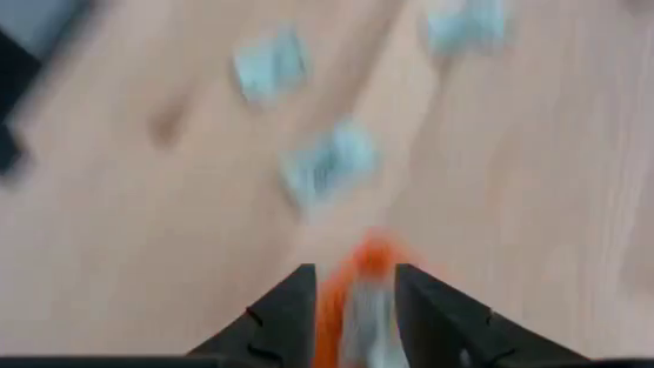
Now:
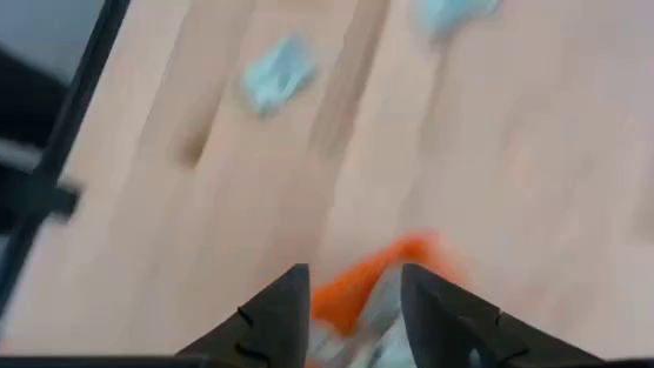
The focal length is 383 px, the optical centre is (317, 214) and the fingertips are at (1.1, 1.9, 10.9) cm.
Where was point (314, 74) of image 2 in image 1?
[308, 71]
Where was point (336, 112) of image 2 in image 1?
[329, 112]
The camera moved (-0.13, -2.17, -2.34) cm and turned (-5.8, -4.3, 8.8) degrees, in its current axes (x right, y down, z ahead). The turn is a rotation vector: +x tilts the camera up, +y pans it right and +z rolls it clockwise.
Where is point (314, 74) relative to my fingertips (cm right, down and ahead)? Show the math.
In image 1: (308, 71)
Lens distortion: small
Without the rotation = (308, 71) rotated by (5.8, 4.3, -8.8) degrees = (311, 26)
Shift in y = 26 − 74 = -48 px
Pixels from centre = 26 − 214 = -188 px
Depth = (focal length × move down − pixels from centre × move ahead) / shift = (383 × (-2.17) − (-188) × (-2.34)) / (-48) = (-831.11 − 439.92) / (-48) = -1271.03 / (-48) = 26.5 cm
Right of the camera = (x − centre x) × depth / focal length = (314 − 317) × 26.5 / 383 = -0.2 cm
Down from the camera = (y − centre y) × depth / focal length = (74 − 214) × 26.5 / 383 = -9.7 cm
Offset = (right, down, depth) − fingertips = (-0.2, -9.7, 26.5) − (1.1, 1.9, 10.9) = (-1.3, -11.6, 15.6) cm
Would the fingertips close on that exact spot? no
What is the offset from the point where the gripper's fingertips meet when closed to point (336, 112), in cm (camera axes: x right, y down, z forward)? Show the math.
In image 1: (329, 112)
Lens distortion: small
Without the rotation = (329, 112) rotated by (5.8, 4.3, -8.8) degrees = (339, 66)
Shift in y = 66 − 112 = -46 px
Pixels from centre = 66 − 214 = -148 px
Depth = (focal length × move down − pixels from centre × move ahead) / shift = (383 × (-2.17) − (-148) × (-2.34)) / (-46) = (-831.11 − 346.32) / (-46) = -1177.43 / (-46) = 25.6 cm
Right of the camera = (x − centre x) × depth / focal length = (336 − 317) × 25.6 / 383 = 1.3 cm
Down from the camera = (y − centre y) × depth / focal length = (112 − 214) × 25.6 / 383 = -6.8 cm
Offset = (right, down, depth) − fingertips = (1.3, -6.8, 25.6) − (1.1, 1.9, 10.9) = (0.2, -8.7, 14.7) cm
Would the fingertips close on that exact spot? no
